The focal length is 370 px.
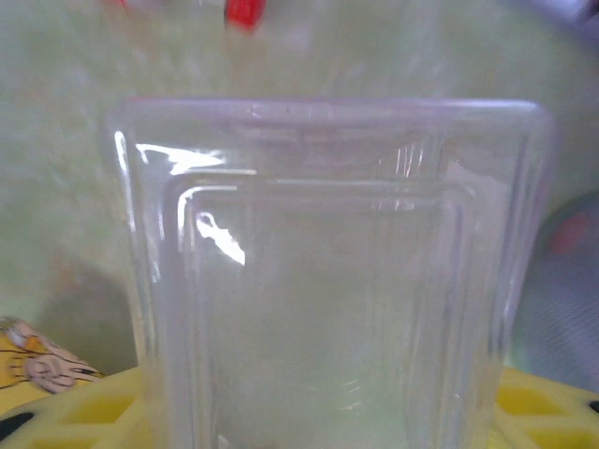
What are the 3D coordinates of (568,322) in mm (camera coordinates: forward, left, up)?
(240, -177, -65)

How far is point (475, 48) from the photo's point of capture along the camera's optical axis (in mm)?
289

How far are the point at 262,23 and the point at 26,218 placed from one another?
22.2cm

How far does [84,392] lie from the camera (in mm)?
71

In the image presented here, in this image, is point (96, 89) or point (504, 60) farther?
point (504, 60)

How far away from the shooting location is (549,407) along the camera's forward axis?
2.51 inches

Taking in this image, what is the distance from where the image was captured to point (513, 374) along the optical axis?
0.239ft

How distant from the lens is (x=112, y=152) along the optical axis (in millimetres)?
261

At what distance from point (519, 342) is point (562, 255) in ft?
0.243

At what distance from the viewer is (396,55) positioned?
283mm

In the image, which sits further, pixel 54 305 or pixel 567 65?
pixel 567 65

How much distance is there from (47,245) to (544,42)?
41.2cm

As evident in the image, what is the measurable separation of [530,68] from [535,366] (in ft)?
0.767

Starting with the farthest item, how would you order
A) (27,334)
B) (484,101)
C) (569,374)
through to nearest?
(484,101), (569,374), (27,334)

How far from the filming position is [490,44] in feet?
0.951

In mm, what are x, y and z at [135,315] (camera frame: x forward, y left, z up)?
(252, 116, -63)

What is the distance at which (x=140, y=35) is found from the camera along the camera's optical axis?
269 mm

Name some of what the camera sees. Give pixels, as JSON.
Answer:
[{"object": "clear bottle", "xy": [328, 282]}]
